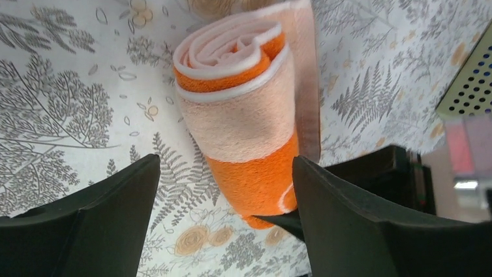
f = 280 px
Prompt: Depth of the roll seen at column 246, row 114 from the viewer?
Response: About 158 mm

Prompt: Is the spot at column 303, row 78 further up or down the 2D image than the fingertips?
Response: Up

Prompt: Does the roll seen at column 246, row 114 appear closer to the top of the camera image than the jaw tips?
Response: Yes

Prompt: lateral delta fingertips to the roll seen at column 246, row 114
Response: 11 mm right

